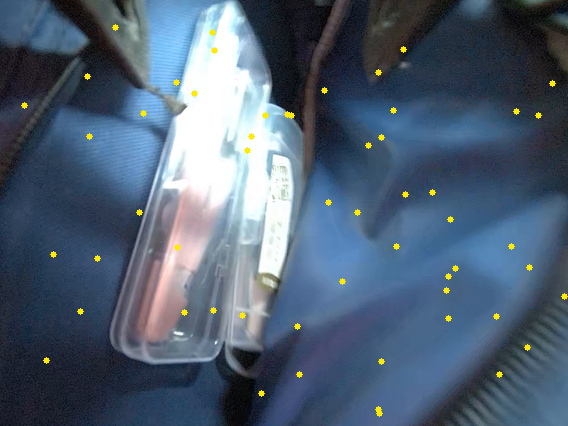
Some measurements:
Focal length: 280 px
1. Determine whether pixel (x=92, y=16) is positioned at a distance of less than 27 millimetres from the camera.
Nope
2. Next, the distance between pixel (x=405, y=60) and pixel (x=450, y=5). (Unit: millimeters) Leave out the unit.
75
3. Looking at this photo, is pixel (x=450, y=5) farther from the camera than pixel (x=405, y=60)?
Nope
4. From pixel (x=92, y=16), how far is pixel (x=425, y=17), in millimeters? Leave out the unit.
76
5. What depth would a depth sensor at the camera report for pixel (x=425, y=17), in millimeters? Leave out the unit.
71
